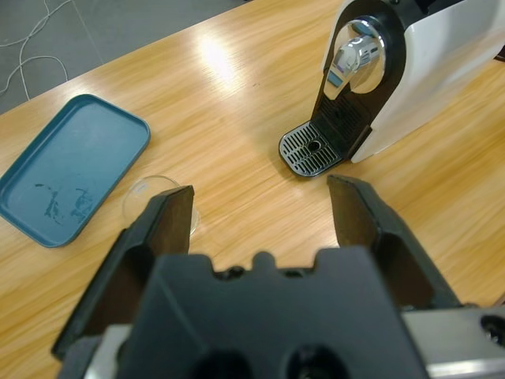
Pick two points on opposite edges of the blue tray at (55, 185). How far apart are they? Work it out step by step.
Real span ≈ 24.3 cm
Opposite edges: (20, 230), (116, 107)
Apparent span = √((116 - 20)² + (230 - 107)²) = 156 px
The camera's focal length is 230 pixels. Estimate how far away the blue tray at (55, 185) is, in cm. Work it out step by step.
Depth = focal length · real span / apparent span = 230 · 24.3 / 156 = 35.8 cm
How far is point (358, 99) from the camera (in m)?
0.263
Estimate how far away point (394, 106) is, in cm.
23.8
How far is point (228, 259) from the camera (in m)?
0.334
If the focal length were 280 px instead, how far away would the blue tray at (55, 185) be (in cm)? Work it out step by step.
Depth = focal length · real span / apparent span = 280 · 24.3 / 156 = 43.6 cm
